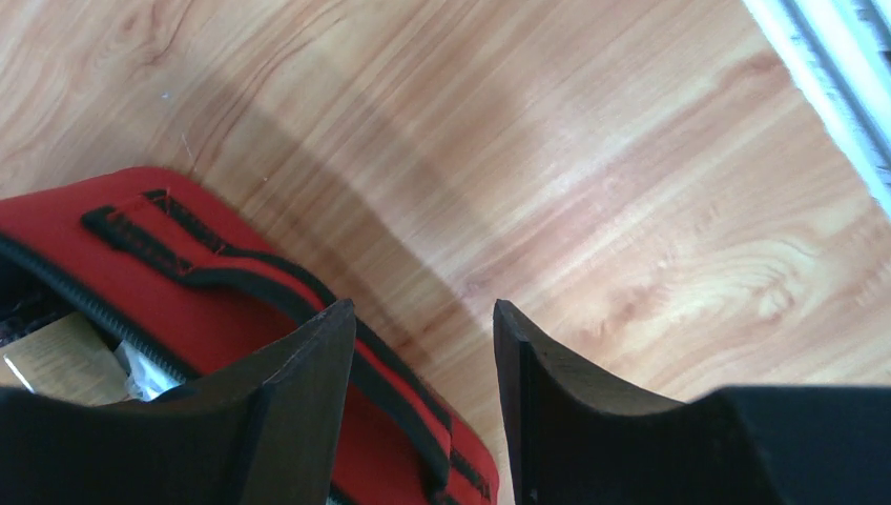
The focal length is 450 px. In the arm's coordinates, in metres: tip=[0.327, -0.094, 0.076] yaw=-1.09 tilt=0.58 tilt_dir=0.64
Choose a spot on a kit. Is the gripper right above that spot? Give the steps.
Kit: pixel (126, 242)
Spot straight below the gripper: (441, 256)
Error right in the picture ≈ -0.096 m
Error up in the picture ≈ 0.022 m
Picture right, in the arm's axes = (cos(yaw), sin(yaw)) = (cos(-1.09), sin(-1.09)) = (0.462, -0.887)
Picture up, in the arm's axes = (-sin(yaw), cos(yaw)) = (0.887, 0.462)
Move = error right × picture right + error up × picture up = -0.096 × (0.462, -0.887) + 0.022 × (0.887, 0.462) = (-0.025, 0.095) m
Goal = tip + move = (0.327, -0.094) + (-0.025, 0.095) = (0.302, 0.001) m
Distance to move = √((-0.025)² + 0.095²) = 0.098 m
Lined up (within 0.02 m)? 0.098 ≥ 0.02, so no
